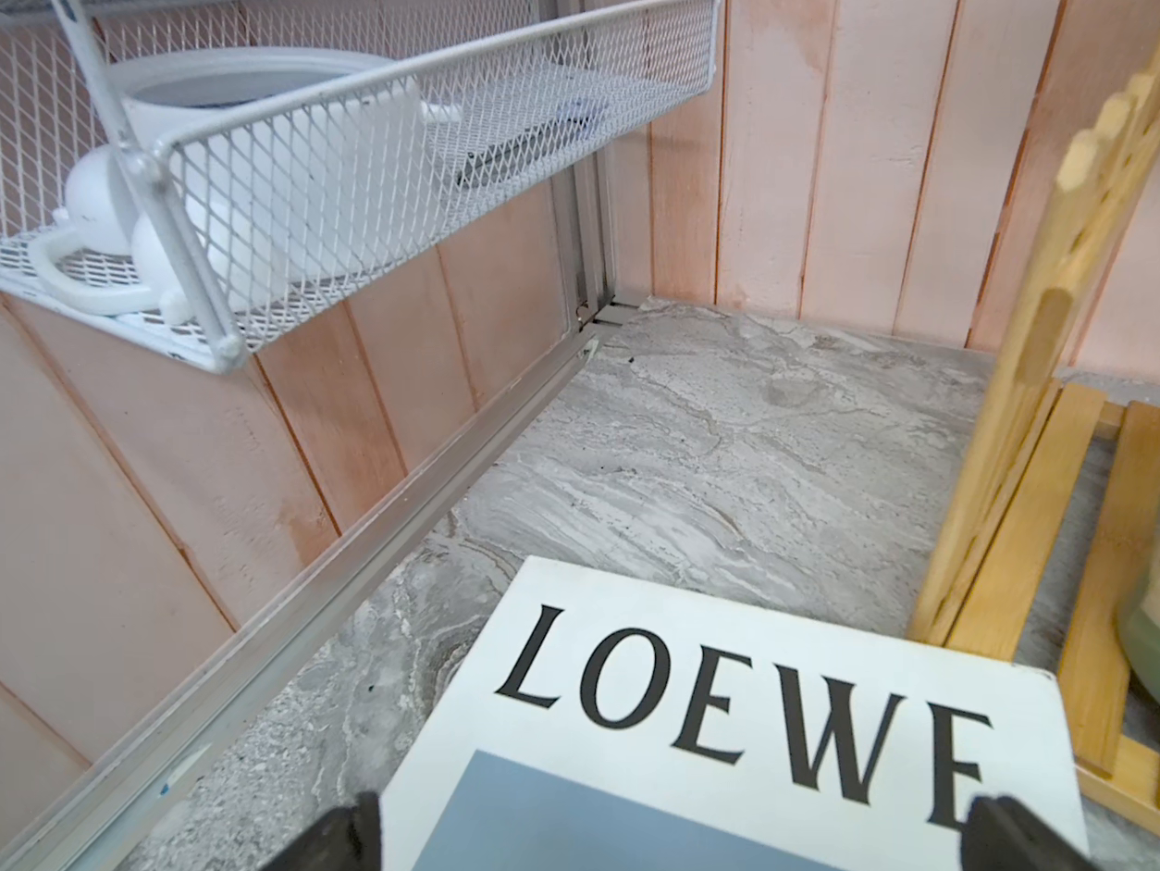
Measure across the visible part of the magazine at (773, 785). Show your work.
Real size: about 17.7 cm
Edges: (389, 785), (1076, 785)
Size in pixels = 1076 - 389 = 687 px
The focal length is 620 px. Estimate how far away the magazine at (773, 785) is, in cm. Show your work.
Distance from the camera = focal length * real size / size in pixels = 620 * 17.7 / 687 = 16.0 cm
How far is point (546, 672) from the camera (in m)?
0.187
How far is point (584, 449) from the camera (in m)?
0.337
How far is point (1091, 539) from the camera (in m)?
0.277
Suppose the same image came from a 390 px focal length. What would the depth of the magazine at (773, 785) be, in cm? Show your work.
Distance from the camera = focal length * real size / size in pixels = 390 * 17.7 / 687 = 10.0 cm
